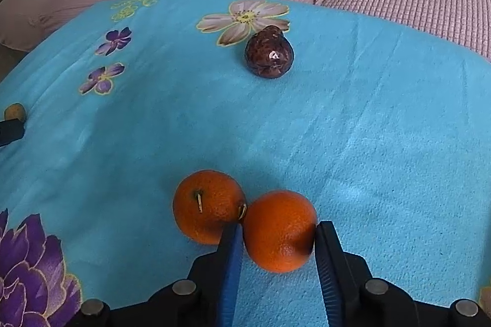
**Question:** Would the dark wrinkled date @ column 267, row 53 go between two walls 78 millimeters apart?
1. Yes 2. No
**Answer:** 1

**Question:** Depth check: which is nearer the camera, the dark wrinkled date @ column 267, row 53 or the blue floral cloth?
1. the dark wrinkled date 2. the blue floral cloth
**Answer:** 2

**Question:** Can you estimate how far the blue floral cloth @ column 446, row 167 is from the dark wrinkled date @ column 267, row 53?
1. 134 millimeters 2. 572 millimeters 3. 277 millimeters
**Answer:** 1

